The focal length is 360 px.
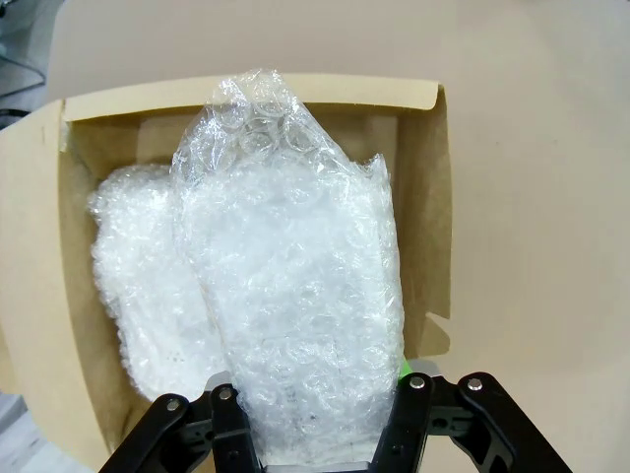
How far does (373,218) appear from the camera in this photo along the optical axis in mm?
89

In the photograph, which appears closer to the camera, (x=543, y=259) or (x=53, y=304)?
(x=53, y=304)

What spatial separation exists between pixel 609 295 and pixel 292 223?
313 millimetres

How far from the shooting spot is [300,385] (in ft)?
0.319

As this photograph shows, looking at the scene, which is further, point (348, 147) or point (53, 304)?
point (348, 147)

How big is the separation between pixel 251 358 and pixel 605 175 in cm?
30.1

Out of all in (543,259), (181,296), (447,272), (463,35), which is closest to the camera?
(447,272)

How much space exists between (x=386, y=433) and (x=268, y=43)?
0.763ft

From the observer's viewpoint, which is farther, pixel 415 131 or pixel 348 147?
pixel 348 147

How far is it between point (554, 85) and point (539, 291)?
16.2 centimetres

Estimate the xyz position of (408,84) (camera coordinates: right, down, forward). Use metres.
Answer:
(0.036, -0.064, 0.132)

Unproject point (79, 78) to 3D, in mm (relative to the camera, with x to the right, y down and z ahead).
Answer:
(-191, -131, 219)

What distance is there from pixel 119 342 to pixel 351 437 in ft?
0.535

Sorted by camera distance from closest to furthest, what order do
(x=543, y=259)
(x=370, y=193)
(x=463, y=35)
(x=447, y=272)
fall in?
(x=370, y=193), (x=447, y=272), (x=463, y=35), (x=543, y=259)

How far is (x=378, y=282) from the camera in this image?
0.093m

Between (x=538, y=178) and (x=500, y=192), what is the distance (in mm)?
36

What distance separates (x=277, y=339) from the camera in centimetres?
9.6

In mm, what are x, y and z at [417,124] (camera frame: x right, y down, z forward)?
(54, -64, 183)

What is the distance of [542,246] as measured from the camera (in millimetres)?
236

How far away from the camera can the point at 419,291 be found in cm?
17.9

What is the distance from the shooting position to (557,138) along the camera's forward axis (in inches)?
8.74

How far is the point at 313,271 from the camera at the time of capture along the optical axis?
9.1cm

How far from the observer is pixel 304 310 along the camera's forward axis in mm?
94
